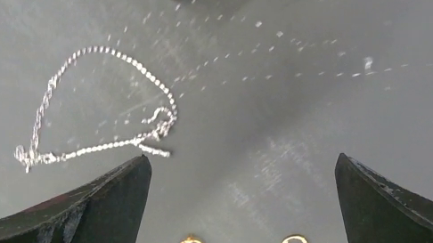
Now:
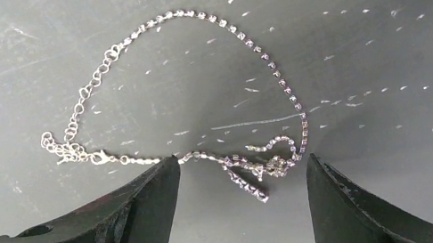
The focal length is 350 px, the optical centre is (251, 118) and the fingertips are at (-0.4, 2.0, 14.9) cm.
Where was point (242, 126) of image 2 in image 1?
[136, 108]
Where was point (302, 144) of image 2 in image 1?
[173, 109]
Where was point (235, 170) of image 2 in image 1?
[143, 143]
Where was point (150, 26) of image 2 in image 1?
[70, 61]
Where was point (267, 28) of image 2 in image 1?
[132, 46]
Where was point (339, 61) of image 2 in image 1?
[176, 53]
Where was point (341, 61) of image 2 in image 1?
[177, 53]
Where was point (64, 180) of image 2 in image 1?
[33, 181]
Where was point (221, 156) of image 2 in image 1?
[131, 138]
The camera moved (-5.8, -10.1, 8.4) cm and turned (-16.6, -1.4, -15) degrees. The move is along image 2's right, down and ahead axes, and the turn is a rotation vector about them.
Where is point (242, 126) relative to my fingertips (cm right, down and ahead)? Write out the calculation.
In image 1: (136, 108)
Lens distortion: small
Corrected for the turn = (136, 108) rotated by (16.6, 1.4, 15) degrees = (159, -27)
Disparity in y = -27 - 126 = -153 px
Pixels from centre = -27 - 118 = -145 px
Depth = (focal length * move down - pixels from centre * move ahead) / disparity = (350 * (-10.1) - (-145) * 8.4) / (-153) = (-3535 - (-1218)) / (-153) = -2317 / (-153) = 15.1 cm
Right of the camera = (x - centre x) * depth / focal length = (242 - 251) * 15.1 / 350 = -0.4 cm
Down from the camera = (y - centre y) * depth / focal length = (126 - 118) * 15.1 / 350 = 0.3 cm
From the fingertips = (right, down, depth) - fingertips = (-0.4, 0.3, 15.1) - (-0.4, 2.0, 14.9) = (0.0, -1.7, 0.2) cm
Is that point where the fingertips would close? maybe
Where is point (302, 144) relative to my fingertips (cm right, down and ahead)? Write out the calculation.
In image 1: (173, 109)
Lens distortion: small
Corrected for the turn = (173, 109) rotated by (16.6, 1.4, 15) degrees = (197, -15)
Disparity in y = -15 - 144 = -159 px
Pixels from centre = -15 - 118 = -133 px
Depth = (focal length * move down - pixels from centre * move ahead) / disparity = (350 * (-10.1) - (-133) * 8.4) / (-159) = (-3535 - (-1117.2)) / (-159) = -2417.8 / (-159) = 15.2 cm
Right of the camera = (x - centre x) * depth / focal length = (302 - 251) * 15.2 / 350 = 2.2 cm
Down from the camera = (y - centre y) * depth / focal length = (144 - 118) * 15.2 / 350 = 1.1 cm
From the fingertips = (right, down, depth) - fingertips = (2.2, 1.1, 15.2) - (-0.4, 2.0, 14.9) = (2.6, -0.9, 0.3) cm
Is that point where the fingertips would close? maybe
